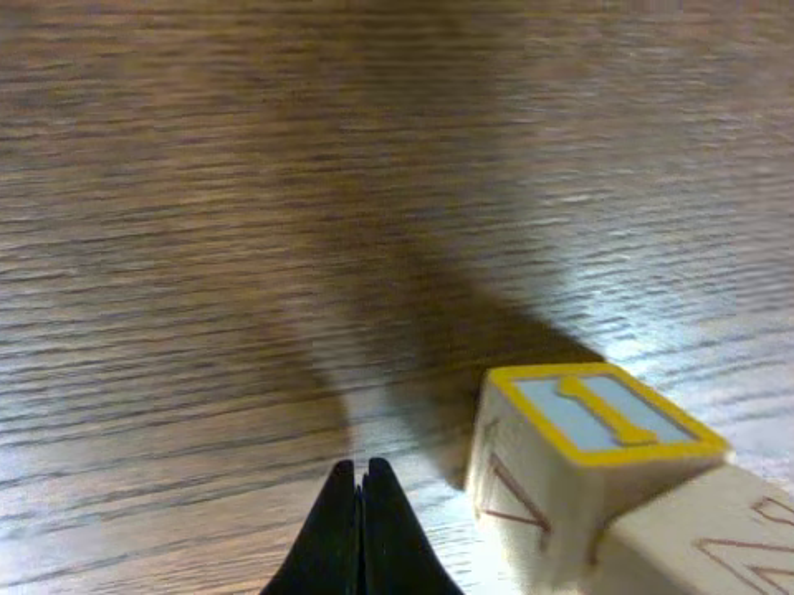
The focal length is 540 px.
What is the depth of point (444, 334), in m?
0.098
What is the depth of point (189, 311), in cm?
8.6
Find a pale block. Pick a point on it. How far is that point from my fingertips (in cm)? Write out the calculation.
Where the fingertips would meet: pixel (363, 488), depth ≈ 9.5 cm
Pale block: pixel (588, 443), depth ≈ 8.0 cm
Ahead = object depth − fingertip depth = 8.0 − 9.5 = -1.5 cm
Right of the fingertips ≈ 3.4 cm
Down from the fingertips ≈ -1.2 cm
Straight-line distance = √(ahead² + right² + down²) = √((-1.5)² + 3.4² + (-1.2)²) = 3.9 cm
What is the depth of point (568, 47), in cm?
8.5
